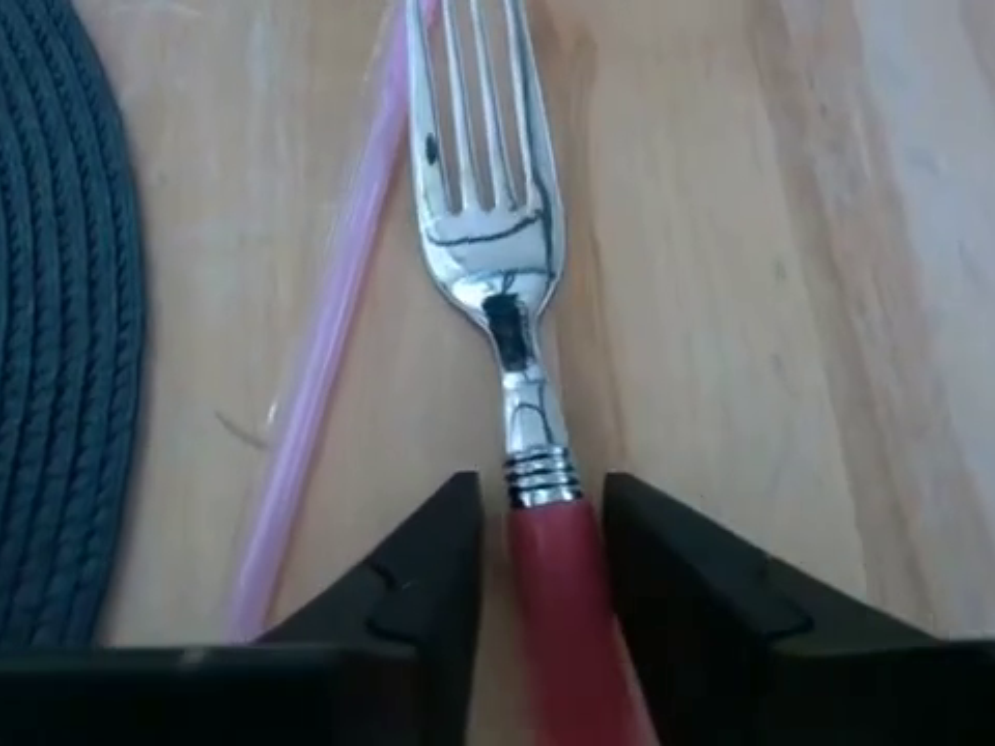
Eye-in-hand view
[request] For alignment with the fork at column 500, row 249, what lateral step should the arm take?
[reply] left by 0.6cm
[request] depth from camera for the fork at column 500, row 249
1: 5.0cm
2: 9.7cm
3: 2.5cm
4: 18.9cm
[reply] 2
